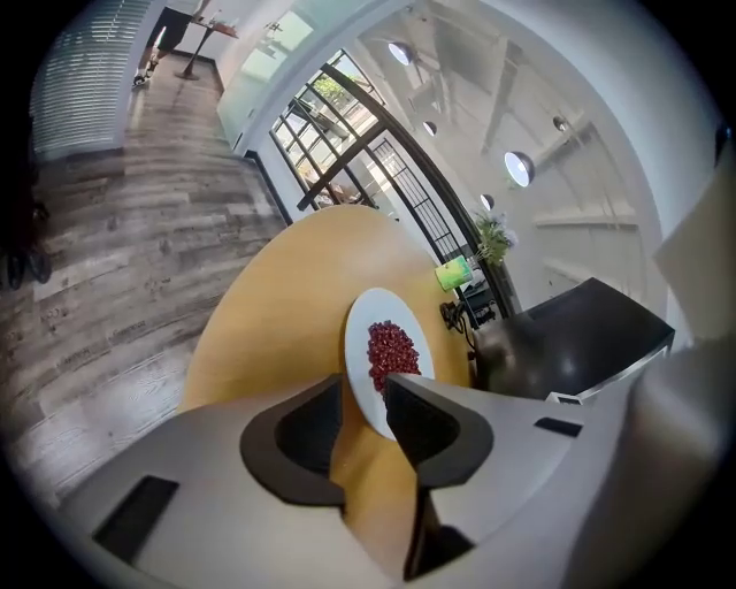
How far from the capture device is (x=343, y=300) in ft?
0.50

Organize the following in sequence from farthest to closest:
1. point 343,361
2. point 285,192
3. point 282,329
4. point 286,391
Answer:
point 285,192
point 343,361
point 282,329
point 286,391

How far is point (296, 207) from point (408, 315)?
1261mm

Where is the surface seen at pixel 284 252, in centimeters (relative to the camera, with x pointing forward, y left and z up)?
(12.4, 6.1, 2.9)

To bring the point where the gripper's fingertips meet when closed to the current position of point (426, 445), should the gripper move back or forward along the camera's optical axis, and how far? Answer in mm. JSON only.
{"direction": "back", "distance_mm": 44}

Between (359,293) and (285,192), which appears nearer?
(359,293)

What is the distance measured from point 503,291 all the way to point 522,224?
4.56 metres

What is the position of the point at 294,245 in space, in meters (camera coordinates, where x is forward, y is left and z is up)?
(0.136, 0.058, 0.037)

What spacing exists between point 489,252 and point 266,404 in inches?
26.61

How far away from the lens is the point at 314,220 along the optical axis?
171 millimetres

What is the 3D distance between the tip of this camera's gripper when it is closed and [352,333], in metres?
0.04

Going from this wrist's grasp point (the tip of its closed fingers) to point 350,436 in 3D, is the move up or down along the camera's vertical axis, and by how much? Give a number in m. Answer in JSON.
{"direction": "down", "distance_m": 0.046}

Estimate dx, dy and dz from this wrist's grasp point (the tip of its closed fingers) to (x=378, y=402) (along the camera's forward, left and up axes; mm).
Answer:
(14, -3, -35)

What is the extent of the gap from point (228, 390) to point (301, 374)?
4.2cm

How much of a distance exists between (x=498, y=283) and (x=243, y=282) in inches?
39.25

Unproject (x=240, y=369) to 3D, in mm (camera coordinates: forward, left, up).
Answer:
(71, 62, -40)

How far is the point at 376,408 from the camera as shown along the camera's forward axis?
11.9 centimetres

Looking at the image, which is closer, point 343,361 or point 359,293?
point 343,361

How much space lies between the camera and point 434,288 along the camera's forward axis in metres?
0.46

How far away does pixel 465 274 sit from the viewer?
19.45 inches

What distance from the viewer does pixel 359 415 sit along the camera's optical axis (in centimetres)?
11.0

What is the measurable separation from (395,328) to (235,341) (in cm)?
15.0

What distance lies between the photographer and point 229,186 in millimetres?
866

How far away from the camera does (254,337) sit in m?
0.08

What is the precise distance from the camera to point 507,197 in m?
3.41

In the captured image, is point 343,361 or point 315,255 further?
point 315,255

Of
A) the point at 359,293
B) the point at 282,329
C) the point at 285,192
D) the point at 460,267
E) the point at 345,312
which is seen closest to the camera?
the point at 282,329
